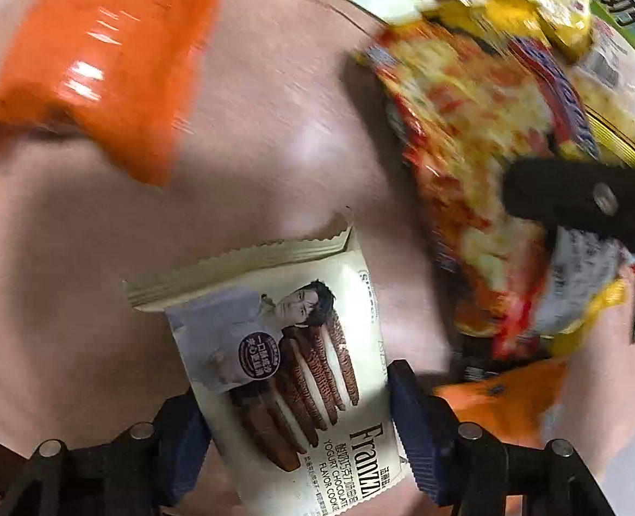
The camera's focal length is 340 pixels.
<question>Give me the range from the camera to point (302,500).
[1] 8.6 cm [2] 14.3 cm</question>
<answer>1</answer>
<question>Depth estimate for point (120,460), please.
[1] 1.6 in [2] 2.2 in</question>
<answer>2</answer>
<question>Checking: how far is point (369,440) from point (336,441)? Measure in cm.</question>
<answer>1.2 cm</answer>
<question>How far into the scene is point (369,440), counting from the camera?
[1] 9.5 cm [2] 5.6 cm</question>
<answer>1</answer>
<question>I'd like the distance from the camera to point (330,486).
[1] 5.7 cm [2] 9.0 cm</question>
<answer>2</answer>
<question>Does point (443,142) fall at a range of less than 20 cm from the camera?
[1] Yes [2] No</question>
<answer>1</answer>
